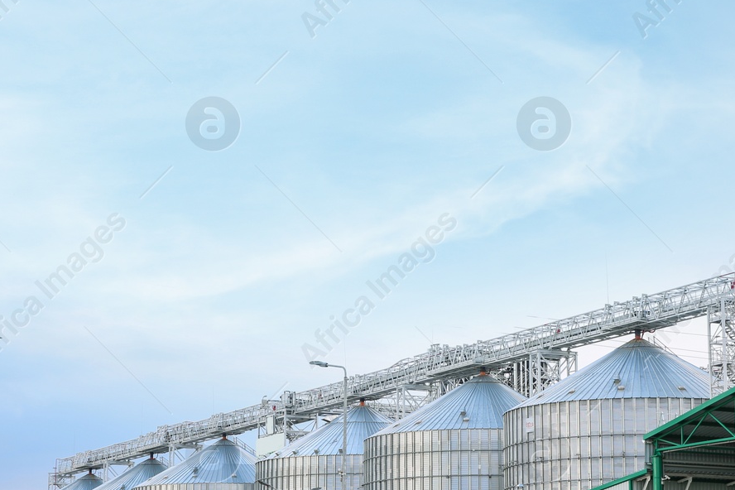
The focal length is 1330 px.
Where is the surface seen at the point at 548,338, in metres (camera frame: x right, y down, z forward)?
(10.35, 5.33, 75.84)

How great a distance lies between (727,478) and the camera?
51845 mm

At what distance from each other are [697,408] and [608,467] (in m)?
18.3

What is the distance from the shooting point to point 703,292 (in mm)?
68057

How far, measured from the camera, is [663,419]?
63.4 metres

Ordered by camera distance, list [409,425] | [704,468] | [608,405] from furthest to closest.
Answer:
[409,425]
[608,405]
[704,468]

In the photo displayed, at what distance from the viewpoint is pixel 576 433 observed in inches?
2545

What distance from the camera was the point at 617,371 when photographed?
217ft

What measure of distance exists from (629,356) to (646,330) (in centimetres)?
339

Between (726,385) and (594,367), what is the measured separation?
659cm

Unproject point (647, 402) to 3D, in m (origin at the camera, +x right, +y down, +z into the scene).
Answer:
(13.47, 7.58, 63.60)

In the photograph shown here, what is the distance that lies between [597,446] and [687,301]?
982 centimetres

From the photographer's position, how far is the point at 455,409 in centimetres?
7531

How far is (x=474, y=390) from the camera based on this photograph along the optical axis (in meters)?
77.3

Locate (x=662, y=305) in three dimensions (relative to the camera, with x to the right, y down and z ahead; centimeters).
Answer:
(1537, 313, 6905)

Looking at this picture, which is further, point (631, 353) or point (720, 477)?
point (631, 353)

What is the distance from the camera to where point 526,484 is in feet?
219

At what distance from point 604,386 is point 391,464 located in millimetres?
15414

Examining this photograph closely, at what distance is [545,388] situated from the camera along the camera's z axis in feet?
233

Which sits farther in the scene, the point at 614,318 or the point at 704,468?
the point at 614,318

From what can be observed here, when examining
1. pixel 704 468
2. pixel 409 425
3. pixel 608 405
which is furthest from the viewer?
pixel 409 425

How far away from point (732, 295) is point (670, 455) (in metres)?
18.6

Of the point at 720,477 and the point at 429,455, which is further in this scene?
the point at 429,455
